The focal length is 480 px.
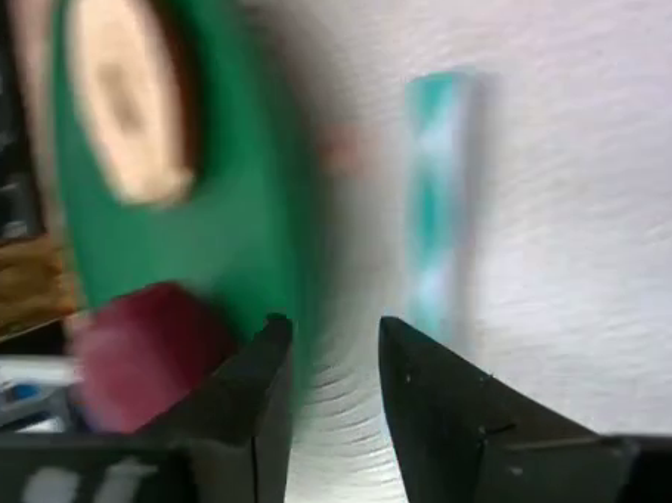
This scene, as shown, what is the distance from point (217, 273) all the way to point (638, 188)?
0.167m

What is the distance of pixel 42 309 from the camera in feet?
1.150

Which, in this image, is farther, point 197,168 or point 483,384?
point 197,168

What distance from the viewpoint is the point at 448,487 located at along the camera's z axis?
0.231ft

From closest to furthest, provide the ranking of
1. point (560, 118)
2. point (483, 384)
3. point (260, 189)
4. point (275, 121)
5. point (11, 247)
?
point (483, 384) < point (560, 118) < point (275, 121) < point (260, 189) < point (11, 247)

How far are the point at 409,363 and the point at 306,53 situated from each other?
4.52 inches

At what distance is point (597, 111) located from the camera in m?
0.102

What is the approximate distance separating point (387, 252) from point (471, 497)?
0.306 ft

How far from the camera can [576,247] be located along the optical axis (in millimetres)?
109

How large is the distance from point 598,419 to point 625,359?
0.017 meters

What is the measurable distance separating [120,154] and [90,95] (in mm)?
38

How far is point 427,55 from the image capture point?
0.129m

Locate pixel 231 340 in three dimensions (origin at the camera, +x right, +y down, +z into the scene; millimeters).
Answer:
(-45, 38, 201)

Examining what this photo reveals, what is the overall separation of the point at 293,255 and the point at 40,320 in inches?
11.84

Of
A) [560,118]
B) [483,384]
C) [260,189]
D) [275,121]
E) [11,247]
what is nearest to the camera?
[483,384]

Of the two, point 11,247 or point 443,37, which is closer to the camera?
point 443,37

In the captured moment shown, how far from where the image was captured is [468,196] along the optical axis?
12.6cm

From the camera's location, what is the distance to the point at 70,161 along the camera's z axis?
11.79 inches

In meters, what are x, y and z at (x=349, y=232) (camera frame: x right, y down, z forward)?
(0.004, -0.006, 0.161)

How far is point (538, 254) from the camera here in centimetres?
11.6

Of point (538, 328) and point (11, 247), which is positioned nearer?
point (538, 328)

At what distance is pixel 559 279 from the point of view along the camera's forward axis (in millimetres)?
114

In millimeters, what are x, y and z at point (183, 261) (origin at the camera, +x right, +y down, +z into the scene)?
(-79, 5, 244)
